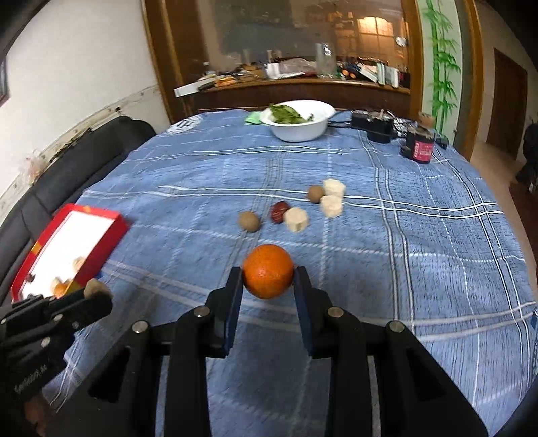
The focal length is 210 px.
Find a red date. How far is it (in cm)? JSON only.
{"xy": [279, 212], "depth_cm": 22.4}
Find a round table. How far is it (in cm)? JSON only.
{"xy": [437, 268], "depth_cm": 14.7}
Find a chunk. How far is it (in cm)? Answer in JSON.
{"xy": [95, 287], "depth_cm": 11.0}
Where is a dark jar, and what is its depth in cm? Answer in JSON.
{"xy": [420, 146], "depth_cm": 26.5}
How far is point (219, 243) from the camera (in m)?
0.22
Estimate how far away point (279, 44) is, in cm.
71.7
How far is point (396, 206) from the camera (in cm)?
21.7
